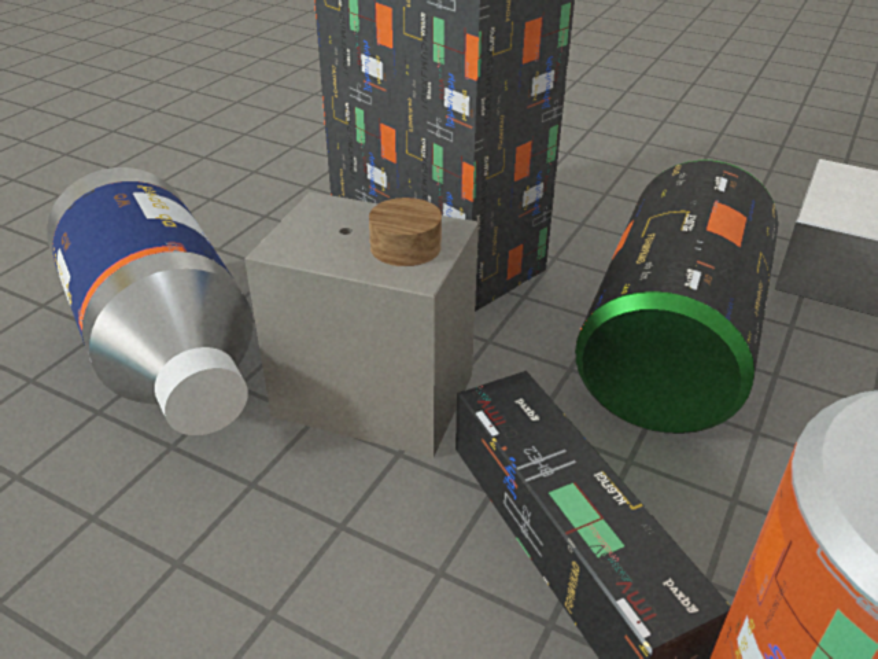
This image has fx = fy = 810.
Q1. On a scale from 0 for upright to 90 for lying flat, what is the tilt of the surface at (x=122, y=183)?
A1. Around 82 deg.

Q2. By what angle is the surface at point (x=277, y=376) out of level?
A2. Around 90 deg.

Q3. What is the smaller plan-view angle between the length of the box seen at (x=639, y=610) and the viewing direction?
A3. Around 26 deg.

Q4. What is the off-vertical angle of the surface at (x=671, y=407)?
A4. Around 0 deg.

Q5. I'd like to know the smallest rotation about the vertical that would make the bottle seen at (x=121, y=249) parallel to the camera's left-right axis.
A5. Around 60 deg.

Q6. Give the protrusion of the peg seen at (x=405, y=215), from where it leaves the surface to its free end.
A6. Around 0.013 m.

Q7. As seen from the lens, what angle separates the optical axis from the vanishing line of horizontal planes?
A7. Around 38 deg.

